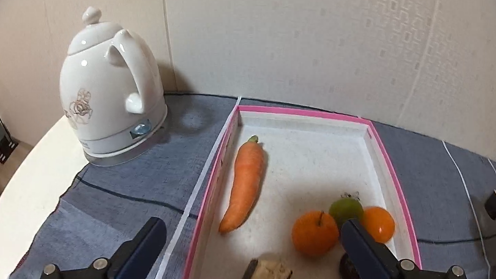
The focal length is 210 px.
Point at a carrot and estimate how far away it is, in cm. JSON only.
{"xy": [250, 158], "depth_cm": 20.7}
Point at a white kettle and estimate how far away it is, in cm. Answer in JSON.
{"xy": [111, 93], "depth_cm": 18.3}
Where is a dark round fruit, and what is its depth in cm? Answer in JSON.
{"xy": [347, 269], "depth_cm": 13.7}
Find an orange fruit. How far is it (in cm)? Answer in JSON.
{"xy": [315, 232], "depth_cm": 14.7}
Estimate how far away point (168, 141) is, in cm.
26.7
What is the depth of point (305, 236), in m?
0.149
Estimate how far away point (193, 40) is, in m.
0.279
